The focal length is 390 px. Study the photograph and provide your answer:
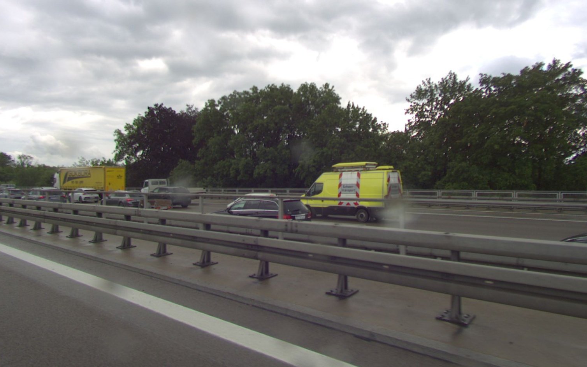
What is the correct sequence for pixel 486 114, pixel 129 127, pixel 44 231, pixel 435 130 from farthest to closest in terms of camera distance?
pixel 129 127 > pixel 435 130 > pixel 486 114 > pixel 44 231

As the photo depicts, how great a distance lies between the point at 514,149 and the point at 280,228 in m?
30.9

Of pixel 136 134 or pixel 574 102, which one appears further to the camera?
pixel 136 134

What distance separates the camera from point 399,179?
19154mm

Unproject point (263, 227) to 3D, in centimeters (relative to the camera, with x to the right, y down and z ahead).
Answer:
(-106, 151, 1371)

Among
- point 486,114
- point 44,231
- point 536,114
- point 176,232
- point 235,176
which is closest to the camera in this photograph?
point 44,231

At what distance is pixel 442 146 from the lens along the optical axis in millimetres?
41787

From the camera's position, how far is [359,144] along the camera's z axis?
43440mm

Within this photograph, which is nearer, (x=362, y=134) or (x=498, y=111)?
(x=498, y=111)

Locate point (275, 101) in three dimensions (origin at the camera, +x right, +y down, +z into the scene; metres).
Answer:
(-2.59, -11.25, 54.63)

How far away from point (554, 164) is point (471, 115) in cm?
879

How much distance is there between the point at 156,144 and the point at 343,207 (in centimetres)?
5602

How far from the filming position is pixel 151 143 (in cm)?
7047

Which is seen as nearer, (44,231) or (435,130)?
(44,231)

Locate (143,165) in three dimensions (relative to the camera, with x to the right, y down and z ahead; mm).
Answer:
(-26387, -3020, 67776)

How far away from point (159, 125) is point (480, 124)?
5251cm

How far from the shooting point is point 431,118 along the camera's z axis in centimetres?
4983

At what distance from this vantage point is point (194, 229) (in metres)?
11.8

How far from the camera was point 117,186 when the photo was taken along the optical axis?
152 ft

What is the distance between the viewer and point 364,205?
19.5 m

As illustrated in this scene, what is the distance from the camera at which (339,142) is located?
4210 cm

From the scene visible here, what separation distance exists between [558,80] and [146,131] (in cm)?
6083

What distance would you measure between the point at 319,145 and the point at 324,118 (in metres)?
4.38
